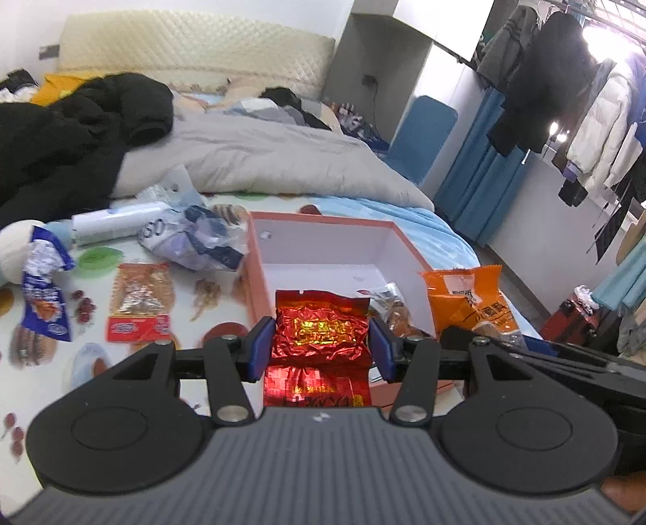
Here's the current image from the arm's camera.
In camera coordinates, the point at (367, 167) has a depth of 0.98 m.
Looking through the camera, the point at (342, 231) is about 0.58 m away.
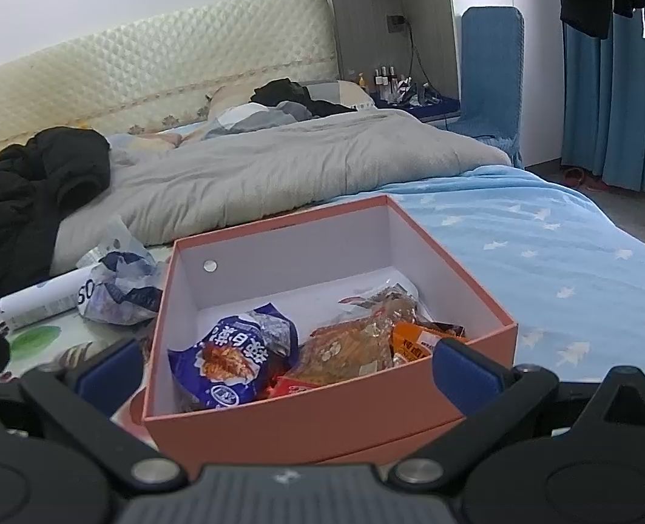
In camera coordinates, the point at (464, 154) has a depth of 0.92 m.
Looking through the camera, the point at (165, 353) is about 0.41 m away.
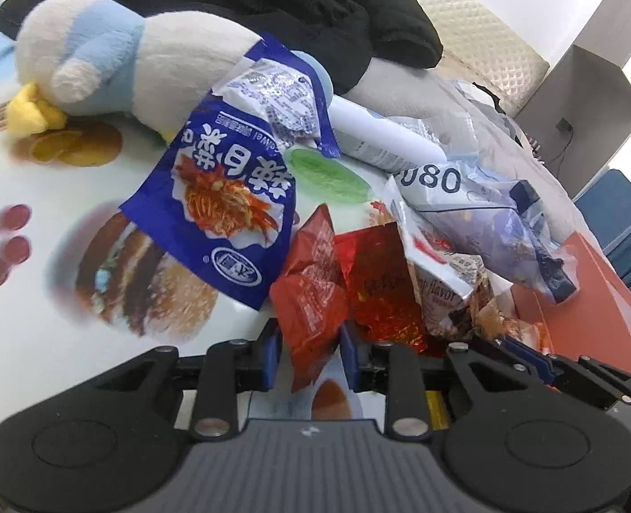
In camera coordinates, the point at (89, 368) has a depth of 0.12 m.
Looking through the camera, the point at (433, 239) is about 0.32 m away.
